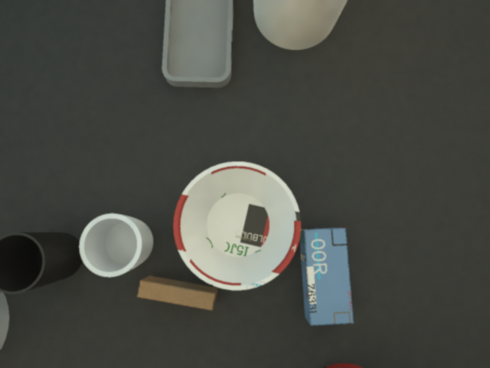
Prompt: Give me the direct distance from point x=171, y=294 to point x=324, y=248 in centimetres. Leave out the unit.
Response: 12

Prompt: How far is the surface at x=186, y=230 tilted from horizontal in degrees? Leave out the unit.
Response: 65

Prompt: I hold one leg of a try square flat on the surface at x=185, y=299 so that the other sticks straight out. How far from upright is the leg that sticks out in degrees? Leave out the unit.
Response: 0

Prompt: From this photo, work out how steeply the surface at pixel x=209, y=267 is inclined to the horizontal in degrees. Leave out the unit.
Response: 65

